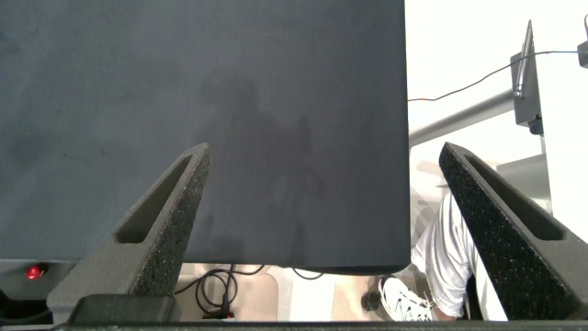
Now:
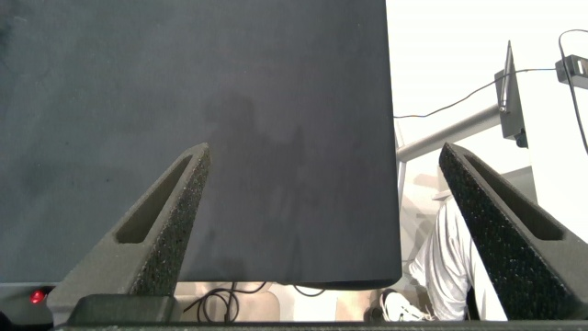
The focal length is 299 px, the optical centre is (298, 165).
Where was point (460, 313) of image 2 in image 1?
[459, 299]
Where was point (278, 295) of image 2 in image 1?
[277, 277]
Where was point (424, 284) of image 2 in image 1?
[424, 270]
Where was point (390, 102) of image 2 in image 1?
[405, 83]
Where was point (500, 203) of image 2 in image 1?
on the gripper
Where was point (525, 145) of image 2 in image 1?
[540, 133]
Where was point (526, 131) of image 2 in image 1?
[542, 117]
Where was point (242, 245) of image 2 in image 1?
[245, 225]
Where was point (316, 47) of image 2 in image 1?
[328, 18]
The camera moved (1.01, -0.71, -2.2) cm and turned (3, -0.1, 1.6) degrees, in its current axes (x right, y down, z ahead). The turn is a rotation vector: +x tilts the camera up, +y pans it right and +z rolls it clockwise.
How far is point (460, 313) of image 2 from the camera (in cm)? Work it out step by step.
Match in image 1: (459, 299)
Lens distortion: small
With the camera's turn undone = (459, 299) rotated by (-3, 0.1, -1.6) degrees = (468, 314)
Disparity in x = 468 - 460 = 8 px, too small to triangulate
Depth ≈ 88.0 cm
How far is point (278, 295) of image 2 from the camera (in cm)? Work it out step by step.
Match in image 1: (277, 277)
Lens distortion: small
With the camera's turn undone = (277, 277) rotated by (-3, 0.1, -1.6) degrees = (281, 296)
Disparity in x = 281 - 278 = 3 px, too small to triangulate
Depth ≈ 108.8 cm
